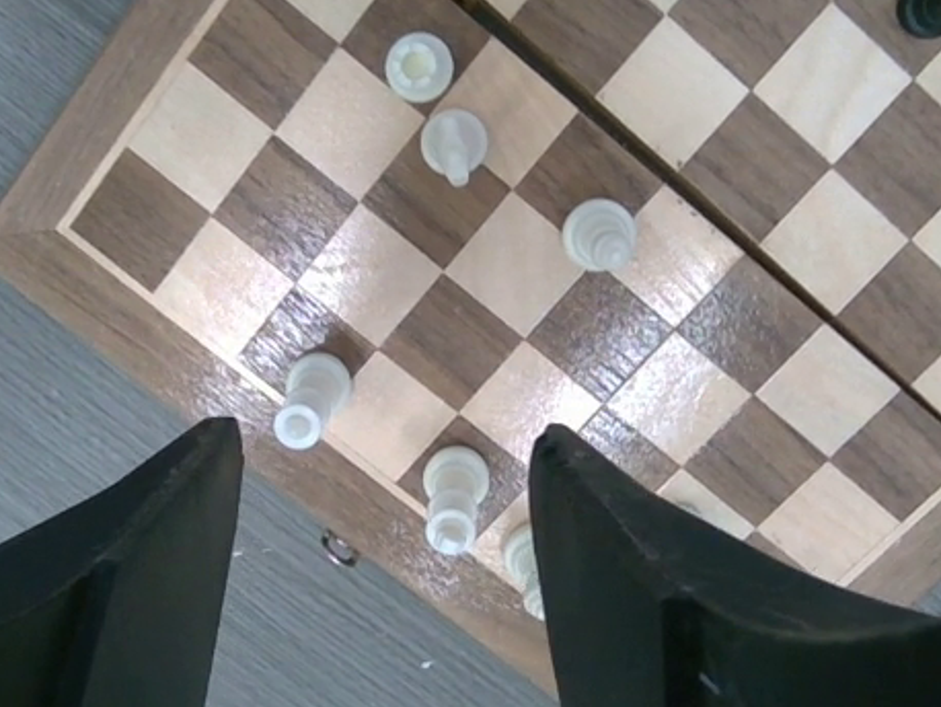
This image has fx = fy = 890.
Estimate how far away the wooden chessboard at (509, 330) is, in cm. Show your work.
Actual size ≈ 14.1 cm
Opposite edges: (344, 537), (642, 165)
Size in pixels = √((642 - 344)² + (537 - 165)²) = 477 px
Depth = focal length · actual size / size in pixels = 890 · 14.1 / 477 = 26.3 cm
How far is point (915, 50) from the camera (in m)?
0.23
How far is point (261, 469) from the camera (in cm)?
27.3
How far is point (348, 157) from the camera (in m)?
0.25
